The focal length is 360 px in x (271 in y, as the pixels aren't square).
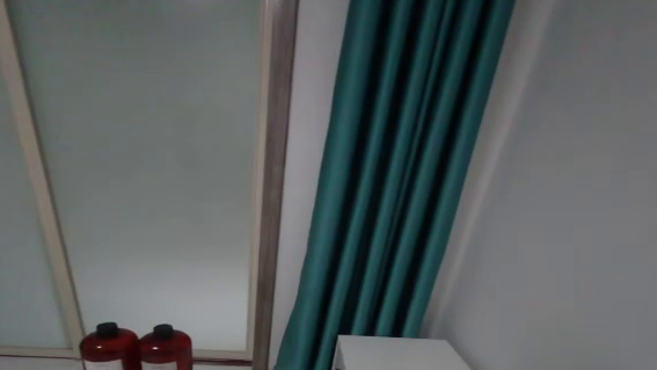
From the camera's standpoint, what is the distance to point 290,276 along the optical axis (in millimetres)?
1258

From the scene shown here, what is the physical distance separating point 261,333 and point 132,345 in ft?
3.34

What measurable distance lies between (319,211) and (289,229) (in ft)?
0.52

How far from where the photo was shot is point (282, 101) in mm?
1257

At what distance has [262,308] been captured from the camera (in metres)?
1.36

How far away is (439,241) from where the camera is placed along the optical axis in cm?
119.1

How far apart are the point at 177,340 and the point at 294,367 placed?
107.5 cm

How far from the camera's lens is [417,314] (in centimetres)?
124.1

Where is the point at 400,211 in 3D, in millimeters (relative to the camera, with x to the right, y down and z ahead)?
(222, 112, 1163)

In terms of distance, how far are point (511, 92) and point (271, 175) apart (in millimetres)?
789

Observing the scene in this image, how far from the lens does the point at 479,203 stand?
132.5 cm

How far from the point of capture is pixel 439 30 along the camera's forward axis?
1.11m

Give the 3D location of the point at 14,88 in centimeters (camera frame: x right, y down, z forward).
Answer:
(-98.2, -37.7, 129.3)

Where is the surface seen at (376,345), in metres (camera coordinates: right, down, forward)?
(0.152, 0.638, 0.992)

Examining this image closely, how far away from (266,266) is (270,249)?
0.321 feet

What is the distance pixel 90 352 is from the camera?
0.42m

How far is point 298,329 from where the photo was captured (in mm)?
1246
